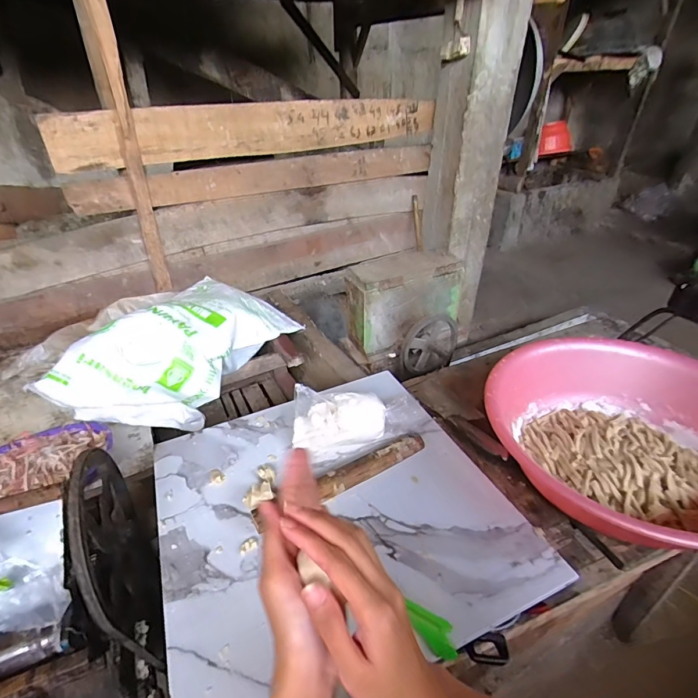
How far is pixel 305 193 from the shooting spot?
5.725 ft

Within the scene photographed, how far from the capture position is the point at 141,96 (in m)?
2.13

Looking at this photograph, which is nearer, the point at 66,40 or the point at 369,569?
the point at 369,569

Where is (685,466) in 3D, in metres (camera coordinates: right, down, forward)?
(0.524, 0.184, 0.647)

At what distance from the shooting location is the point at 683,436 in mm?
697

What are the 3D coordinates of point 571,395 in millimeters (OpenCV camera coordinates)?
(419, 89, 779)

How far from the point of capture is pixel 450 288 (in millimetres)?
1274

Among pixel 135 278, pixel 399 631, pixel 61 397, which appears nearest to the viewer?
pixel 399 631

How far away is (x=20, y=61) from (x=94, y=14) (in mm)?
1190

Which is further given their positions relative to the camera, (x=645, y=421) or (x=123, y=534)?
(x=645, y=421)

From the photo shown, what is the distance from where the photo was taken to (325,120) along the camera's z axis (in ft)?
5.40

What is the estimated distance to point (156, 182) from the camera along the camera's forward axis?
55.73 inches

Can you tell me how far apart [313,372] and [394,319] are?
381 mm

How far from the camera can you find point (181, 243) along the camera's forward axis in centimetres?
155.9

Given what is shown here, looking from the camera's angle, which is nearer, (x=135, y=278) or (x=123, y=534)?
(x=123, y=534)

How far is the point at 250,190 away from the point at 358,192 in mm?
524

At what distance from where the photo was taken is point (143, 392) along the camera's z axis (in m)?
1.05

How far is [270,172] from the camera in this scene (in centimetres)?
161.0

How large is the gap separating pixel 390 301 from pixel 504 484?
65.4 centimetres

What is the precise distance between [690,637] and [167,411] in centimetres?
172.2

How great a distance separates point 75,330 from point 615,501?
1549 mm

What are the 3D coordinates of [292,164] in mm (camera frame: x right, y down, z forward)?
(-229, -738, 1641)

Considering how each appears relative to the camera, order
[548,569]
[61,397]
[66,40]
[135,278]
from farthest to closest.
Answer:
[66,40] → [135,278] → [61,397] → [548,569]
